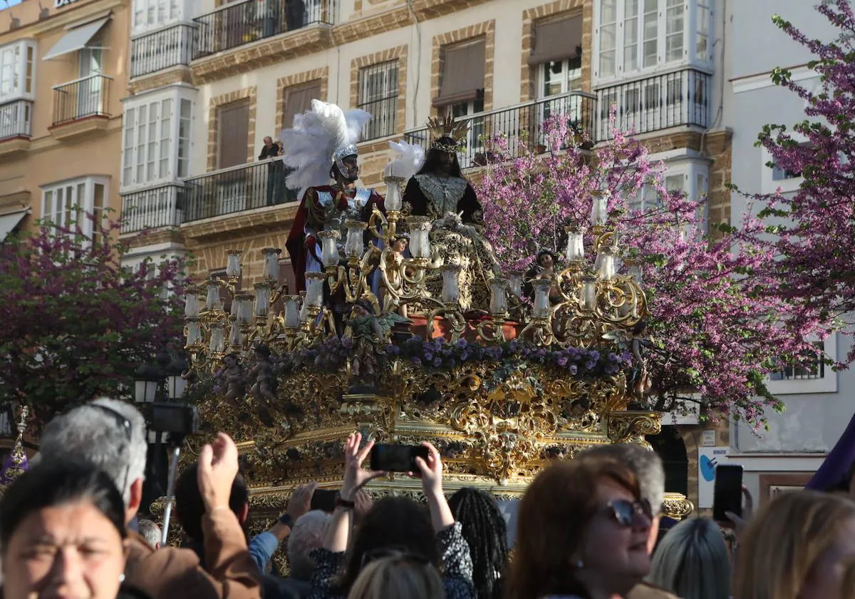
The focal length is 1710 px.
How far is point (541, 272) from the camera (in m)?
11.258
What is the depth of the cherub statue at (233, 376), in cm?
1132.0
